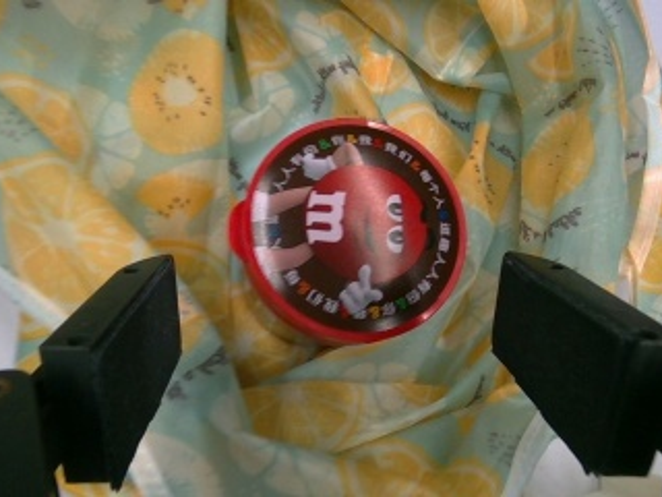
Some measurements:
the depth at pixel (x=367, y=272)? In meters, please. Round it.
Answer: 0.13 m.
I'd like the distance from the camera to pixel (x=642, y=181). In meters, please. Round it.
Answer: 0.19 m.
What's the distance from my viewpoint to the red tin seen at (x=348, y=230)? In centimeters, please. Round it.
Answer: 13 cm.
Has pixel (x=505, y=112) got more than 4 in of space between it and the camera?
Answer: Yes.
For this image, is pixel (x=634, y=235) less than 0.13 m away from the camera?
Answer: No.
